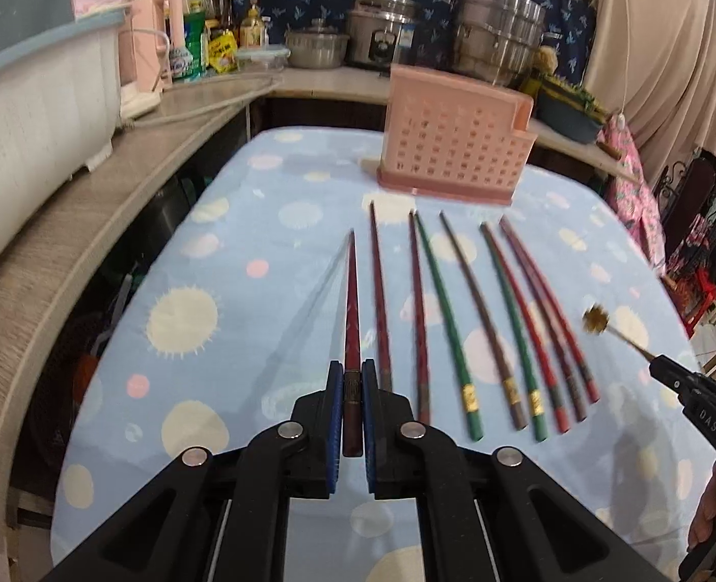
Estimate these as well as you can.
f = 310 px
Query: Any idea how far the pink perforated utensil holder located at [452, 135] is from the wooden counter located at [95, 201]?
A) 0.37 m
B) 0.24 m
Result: A)
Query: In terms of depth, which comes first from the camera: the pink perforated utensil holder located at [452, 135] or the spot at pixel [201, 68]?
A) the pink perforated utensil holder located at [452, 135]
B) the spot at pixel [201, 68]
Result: A)
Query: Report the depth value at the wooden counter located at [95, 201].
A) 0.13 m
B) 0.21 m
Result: B)
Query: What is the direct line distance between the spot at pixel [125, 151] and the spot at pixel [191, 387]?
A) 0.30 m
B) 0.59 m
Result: A)
